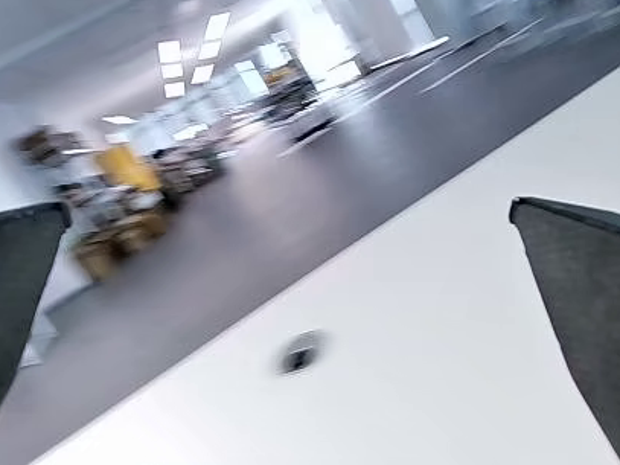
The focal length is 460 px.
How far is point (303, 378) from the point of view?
0.449 metres

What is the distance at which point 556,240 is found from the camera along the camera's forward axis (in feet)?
0.255

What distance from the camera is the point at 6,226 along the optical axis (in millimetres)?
76

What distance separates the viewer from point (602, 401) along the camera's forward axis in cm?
6.9

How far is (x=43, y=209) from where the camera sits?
88 mm

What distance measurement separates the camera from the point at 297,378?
45.6 cm

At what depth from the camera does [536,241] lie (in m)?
0.085

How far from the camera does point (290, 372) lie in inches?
18.72

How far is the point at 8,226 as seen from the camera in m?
0.077
